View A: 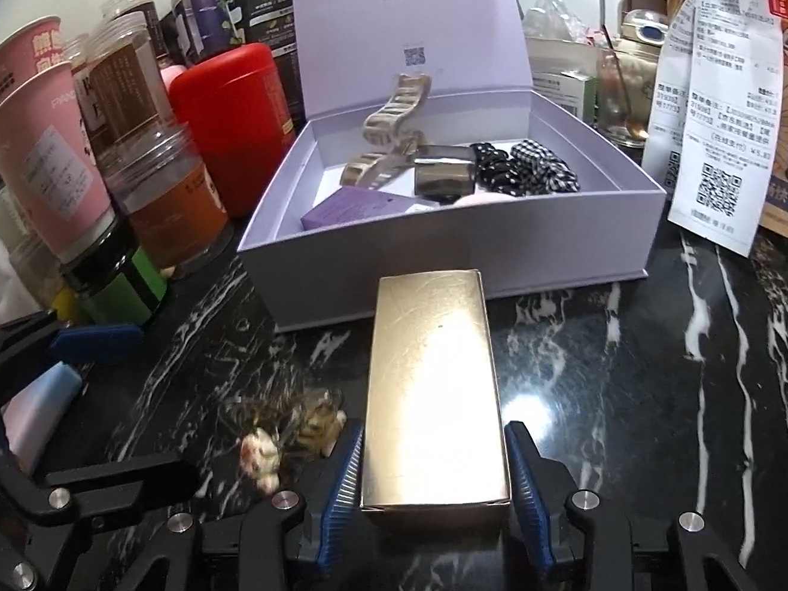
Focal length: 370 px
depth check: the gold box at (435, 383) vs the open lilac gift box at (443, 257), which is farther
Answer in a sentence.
The more distant is the open lilac gift box.
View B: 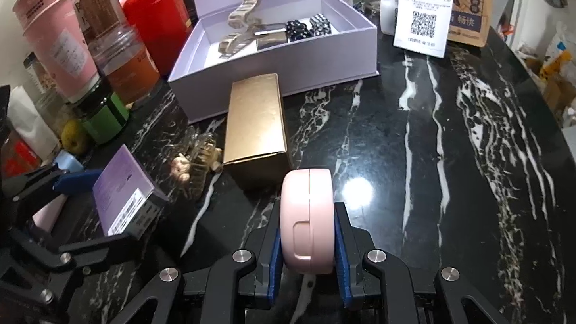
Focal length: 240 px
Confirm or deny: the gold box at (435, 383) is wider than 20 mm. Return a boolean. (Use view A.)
True
